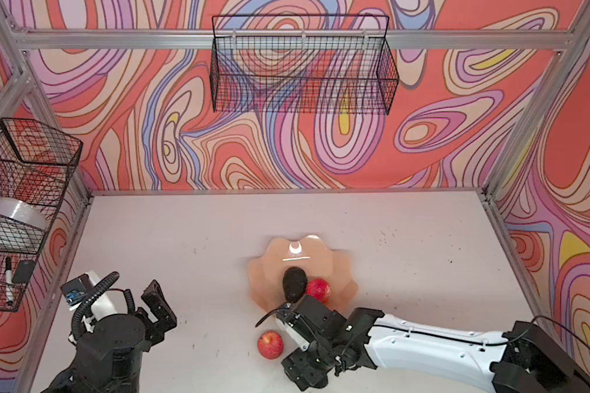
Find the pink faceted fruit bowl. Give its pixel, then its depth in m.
(266, 270), 1.021 m
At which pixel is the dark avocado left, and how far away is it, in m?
(294, 281), 0.987 m
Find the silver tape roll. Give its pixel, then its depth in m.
(31, 214), 0.748 m
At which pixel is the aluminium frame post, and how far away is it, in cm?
(569, 53), 93.4 cm
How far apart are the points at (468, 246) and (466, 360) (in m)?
0.697
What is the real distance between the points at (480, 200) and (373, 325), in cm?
81.4
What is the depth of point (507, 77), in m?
1.022
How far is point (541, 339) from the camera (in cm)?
48.1
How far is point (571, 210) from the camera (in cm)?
94.9
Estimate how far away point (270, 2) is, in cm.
88.8
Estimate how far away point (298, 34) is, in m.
0.909
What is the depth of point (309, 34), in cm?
91.3
